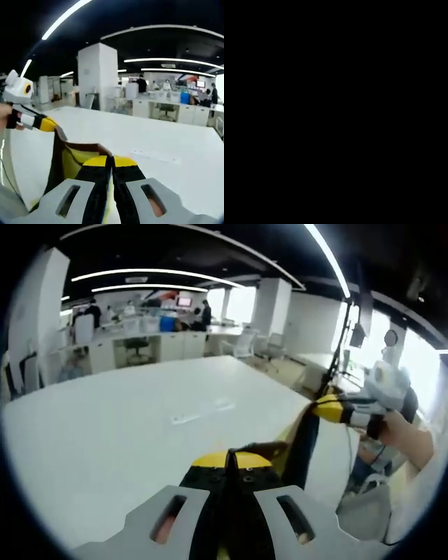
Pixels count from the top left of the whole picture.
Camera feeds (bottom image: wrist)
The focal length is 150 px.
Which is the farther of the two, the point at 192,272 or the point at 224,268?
the point at 192,272

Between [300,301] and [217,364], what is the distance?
486.7cm

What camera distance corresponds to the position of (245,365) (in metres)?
1.156

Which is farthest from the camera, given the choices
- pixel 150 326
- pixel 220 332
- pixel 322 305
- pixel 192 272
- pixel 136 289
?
pixel 136 289

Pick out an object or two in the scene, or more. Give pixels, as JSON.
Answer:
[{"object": "white table", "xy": [105, 434]}, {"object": "garment", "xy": [297, 451]}]

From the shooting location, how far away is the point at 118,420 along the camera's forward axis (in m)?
0.426

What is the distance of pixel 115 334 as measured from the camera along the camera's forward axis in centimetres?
168.6

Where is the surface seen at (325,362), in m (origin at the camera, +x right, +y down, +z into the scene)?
(1.667, -0.437, 2.174)

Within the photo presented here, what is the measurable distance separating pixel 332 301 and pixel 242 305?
12.679 feet

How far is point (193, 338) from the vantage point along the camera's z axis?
2.322 metres

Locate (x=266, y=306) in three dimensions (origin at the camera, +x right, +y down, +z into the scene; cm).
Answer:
(108.7, -239.9, 379.8)

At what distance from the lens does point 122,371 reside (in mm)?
746

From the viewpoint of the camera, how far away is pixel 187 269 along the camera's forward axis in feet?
12.470

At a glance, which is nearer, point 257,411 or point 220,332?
point 257,411

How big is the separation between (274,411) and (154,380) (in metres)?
0.637

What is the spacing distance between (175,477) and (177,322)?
2.349 meters

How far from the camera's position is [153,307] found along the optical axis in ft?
15.077

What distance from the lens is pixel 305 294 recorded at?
12.741ft
